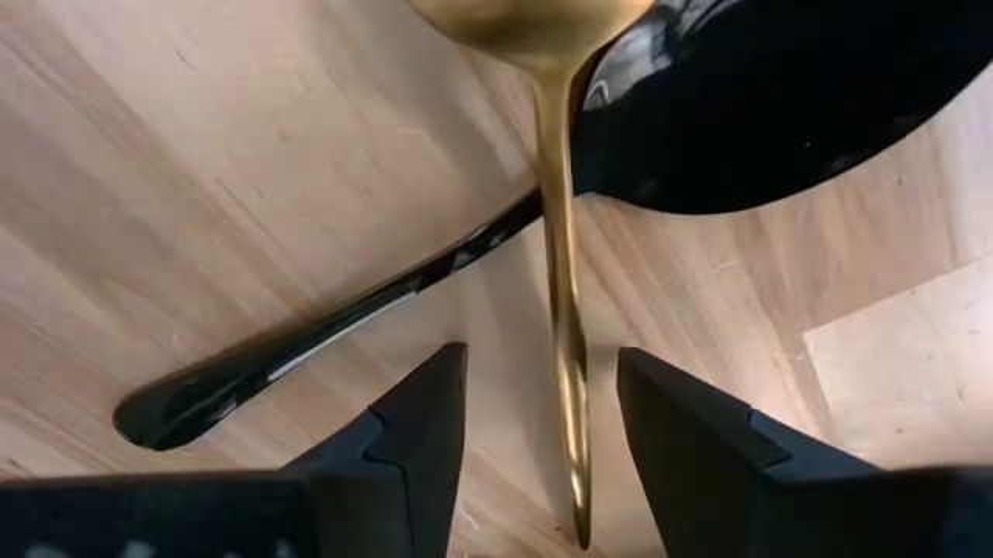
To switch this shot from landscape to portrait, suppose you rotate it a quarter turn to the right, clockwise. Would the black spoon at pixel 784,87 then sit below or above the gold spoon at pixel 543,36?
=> below
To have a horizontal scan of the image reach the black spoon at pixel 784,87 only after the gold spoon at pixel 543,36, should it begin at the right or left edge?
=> left
